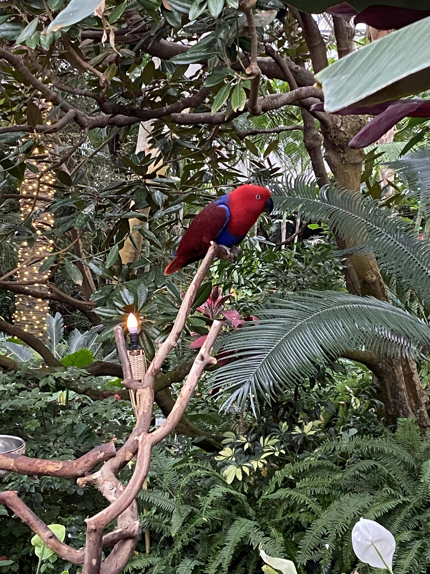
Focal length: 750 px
Can you tell me whether the dark purple leaf located at x=384, y=123 or the woven wicker torch holder is closer to the camera?
Answer: the dark purple leaf
distance the woven wicker torch holder located at x=136, y=374 and the dark purple leaf located at x=384, y=123
Give it in metres.
Answer: 1.10 meters
If you measured the woven wicker torch holder with a tape, what would you get along its longest side in metres?
Answer: 0.22 meters
